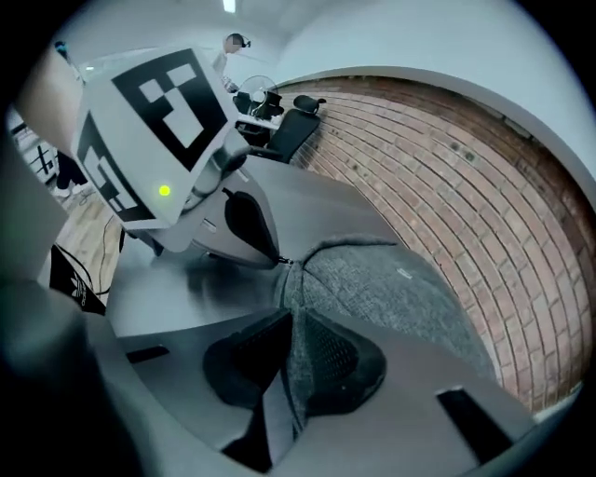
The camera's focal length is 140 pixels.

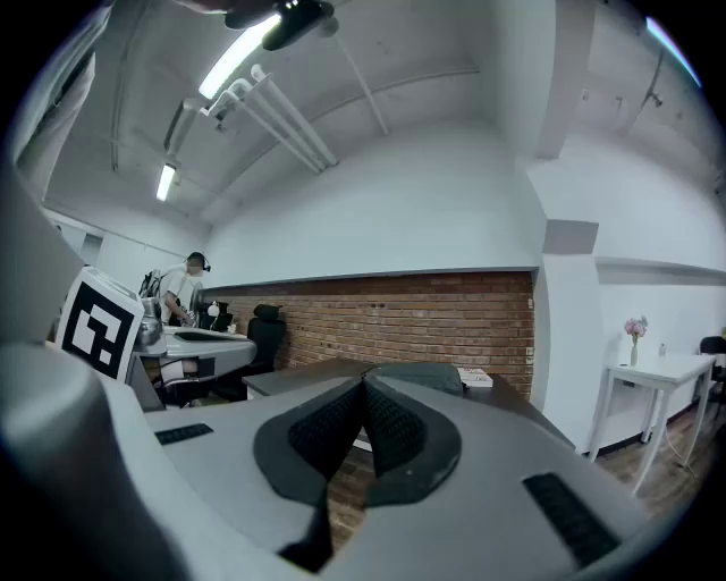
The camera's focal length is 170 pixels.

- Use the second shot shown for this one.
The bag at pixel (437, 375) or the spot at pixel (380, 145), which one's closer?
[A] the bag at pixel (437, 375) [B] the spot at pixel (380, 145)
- [A]
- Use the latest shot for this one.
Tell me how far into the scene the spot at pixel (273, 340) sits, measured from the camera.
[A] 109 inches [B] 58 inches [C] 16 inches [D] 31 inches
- [B]
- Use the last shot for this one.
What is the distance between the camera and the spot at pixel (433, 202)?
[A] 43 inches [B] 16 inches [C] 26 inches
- [A]
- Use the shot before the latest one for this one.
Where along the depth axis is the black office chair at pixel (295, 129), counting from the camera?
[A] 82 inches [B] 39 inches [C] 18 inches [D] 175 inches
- [B]
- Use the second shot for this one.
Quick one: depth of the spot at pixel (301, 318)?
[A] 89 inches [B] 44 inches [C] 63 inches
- [C]
